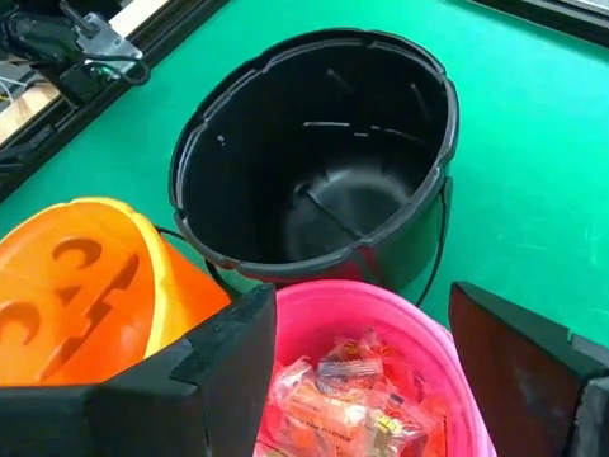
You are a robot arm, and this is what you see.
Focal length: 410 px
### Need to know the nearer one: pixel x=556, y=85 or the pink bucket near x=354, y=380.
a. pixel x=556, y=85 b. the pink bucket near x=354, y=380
b.

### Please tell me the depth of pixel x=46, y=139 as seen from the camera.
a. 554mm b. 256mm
a.

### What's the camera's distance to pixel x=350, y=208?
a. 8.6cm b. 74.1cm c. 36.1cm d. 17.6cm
c.

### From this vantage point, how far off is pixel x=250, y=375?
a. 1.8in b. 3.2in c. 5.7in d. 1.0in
b.

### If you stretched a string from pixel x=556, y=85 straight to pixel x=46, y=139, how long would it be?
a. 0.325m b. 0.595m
b.

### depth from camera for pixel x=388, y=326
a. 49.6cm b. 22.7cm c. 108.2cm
b.

